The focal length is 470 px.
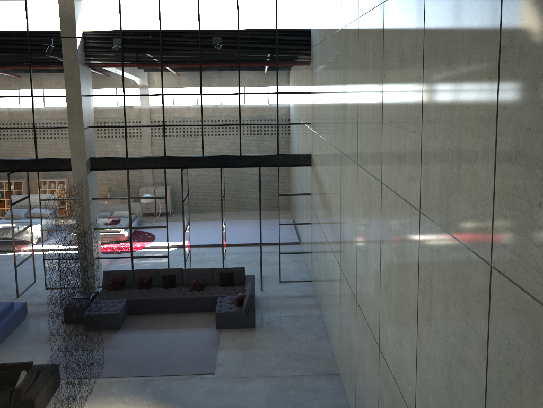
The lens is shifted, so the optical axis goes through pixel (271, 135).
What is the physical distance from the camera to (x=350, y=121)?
313 inches

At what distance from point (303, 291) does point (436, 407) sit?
9.13 meters

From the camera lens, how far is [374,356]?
21.5 feet

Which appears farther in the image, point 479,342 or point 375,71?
point 375,71

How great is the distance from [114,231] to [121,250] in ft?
1.91

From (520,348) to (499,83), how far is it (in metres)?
1.69

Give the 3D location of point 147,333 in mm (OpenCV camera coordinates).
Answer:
(-2945, 4688, 11068)

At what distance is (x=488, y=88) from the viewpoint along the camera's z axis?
3.27 meters

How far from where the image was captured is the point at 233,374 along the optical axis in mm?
9476

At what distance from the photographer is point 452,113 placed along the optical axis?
3.87 metres

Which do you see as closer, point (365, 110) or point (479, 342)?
point (479, 342)

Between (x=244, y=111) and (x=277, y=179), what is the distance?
877 centimetres

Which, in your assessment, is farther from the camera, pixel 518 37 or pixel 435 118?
pixel 435 118

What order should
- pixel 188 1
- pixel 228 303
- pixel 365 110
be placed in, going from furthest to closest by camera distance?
1. pixel 188 1
2. pixel 228 303
3. pixel 365 110

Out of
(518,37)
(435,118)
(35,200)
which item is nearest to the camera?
(518,37)

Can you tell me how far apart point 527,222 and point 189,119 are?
11157mm

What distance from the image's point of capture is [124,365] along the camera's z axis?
9791 mm

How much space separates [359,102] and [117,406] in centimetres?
705

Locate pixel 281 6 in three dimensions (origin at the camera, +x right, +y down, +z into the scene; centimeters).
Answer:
(27, -360, 1299)

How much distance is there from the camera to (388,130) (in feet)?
18.7

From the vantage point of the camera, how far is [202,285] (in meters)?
12.5

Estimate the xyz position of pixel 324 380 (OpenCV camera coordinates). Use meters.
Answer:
(1.05, 4.85, 9.25)

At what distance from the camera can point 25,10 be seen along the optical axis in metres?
12.7
